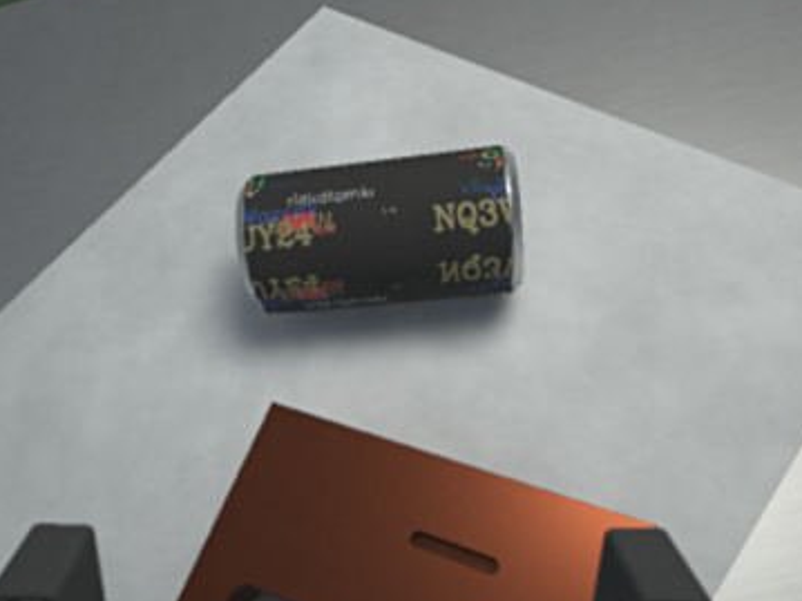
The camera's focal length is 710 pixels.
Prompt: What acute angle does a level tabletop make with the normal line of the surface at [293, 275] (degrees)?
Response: About 26 degrees

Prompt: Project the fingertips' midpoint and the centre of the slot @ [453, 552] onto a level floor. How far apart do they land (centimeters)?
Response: About 4 cm

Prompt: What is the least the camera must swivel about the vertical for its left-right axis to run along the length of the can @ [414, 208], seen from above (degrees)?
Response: About 1 degree

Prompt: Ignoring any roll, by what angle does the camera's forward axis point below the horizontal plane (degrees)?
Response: About 57 degrees

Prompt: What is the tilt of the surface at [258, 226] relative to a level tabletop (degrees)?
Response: About 23 degrees

